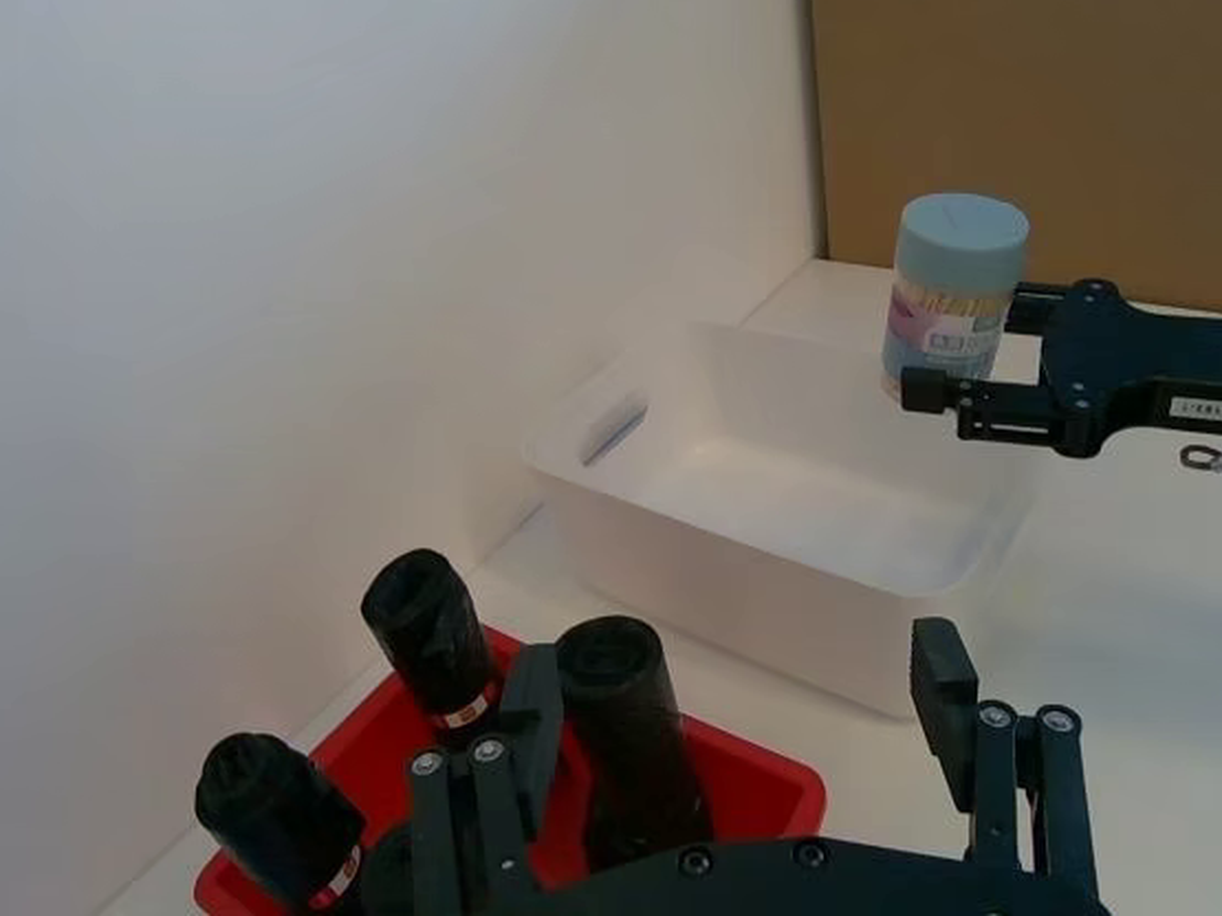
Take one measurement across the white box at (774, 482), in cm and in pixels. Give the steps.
True span ~ 21.3 cm
Endpoints: (709, 637), (831, 348)
Span in the image = sqrt((831 - 709)**2 + (637 - 348)**2) = 314 px
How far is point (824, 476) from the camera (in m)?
0.65
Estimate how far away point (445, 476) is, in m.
0.60
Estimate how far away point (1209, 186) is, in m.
0.73
